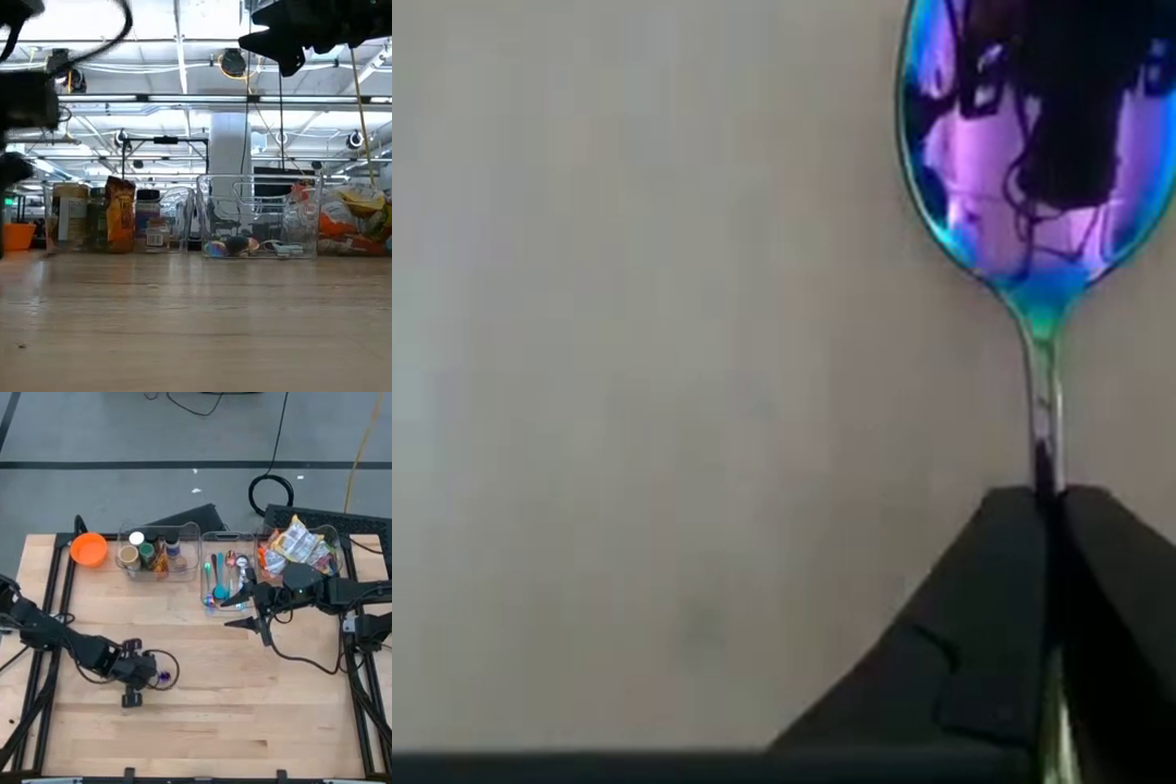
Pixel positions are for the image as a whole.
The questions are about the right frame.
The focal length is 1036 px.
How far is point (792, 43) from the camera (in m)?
0.121
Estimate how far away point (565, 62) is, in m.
0.120
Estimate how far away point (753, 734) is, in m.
0.115
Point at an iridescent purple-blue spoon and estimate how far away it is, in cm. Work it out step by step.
Pixel: (1047, 62)
Edge pixels: (904, 161), (1173, 181)
Span in the image = sqrt((1173 - 904)^2 + (181 - 161)^2) = 270 px
Actual span: about 2.8 cm
Distance = focal length * actual span / span in the image = 1036 * 2.8 / 270 = 10.7 cm
